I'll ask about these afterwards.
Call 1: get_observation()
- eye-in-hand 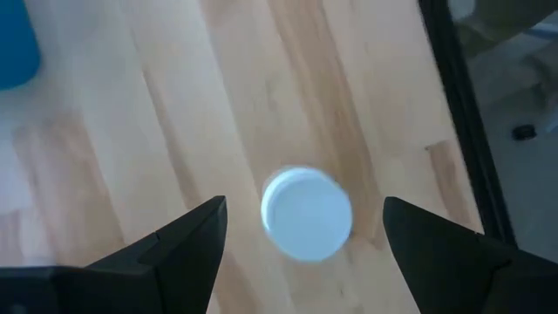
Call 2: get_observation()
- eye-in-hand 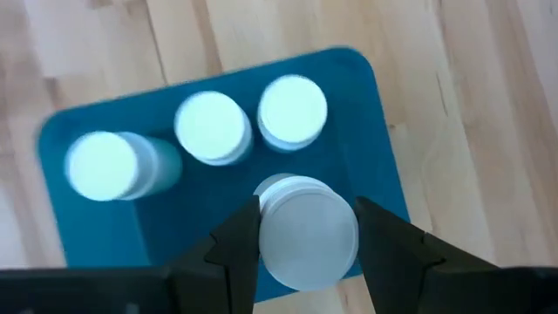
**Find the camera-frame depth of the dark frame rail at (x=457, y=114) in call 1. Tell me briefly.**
Roughly 0.197 m from the viewpoint.

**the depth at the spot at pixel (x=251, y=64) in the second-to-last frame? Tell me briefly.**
0.186 m.

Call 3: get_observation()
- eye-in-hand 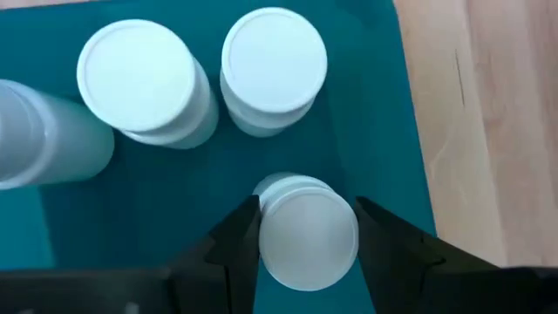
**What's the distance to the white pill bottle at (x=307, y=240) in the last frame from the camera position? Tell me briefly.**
It's 0.087 m away.

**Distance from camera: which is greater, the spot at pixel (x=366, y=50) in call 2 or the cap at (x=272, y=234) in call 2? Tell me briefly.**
The spot at pixel (x=366, y=50) in call 2 sits farther back.

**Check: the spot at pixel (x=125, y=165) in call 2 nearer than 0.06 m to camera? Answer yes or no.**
No.

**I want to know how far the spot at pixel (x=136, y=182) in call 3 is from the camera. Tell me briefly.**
I'd estimate 0.148 m.

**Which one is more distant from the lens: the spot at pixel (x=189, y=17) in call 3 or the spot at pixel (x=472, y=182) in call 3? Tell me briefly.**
It would be the spot at pixel (x=472, y=182) in call 3.

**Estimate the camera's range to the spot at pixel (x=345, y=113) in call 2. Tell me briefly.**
Its depth is about 0.204 m.

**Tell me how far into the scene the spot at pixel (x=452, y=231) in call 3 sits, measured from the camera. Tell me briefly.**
Roughly 0.177 m from the viewpoint.

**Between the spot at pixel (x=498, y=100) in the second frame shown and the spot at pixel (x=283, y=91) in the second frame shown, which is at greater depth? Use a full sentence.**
The spot at pixel (x=498, y=100) in the second frame shown is further.

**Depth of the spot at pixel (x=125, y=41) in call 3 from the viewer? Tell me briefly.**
0.080 m from the camera.

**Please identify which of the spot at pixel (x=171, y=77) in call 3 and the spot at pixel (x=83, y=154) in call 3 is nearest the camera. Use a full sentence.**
The spot at pixel (x=171, y=77) in call 3 is nearer the lens.

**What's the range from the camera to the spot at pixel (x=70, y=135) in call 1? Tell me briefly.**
Approximately 0.176 m.

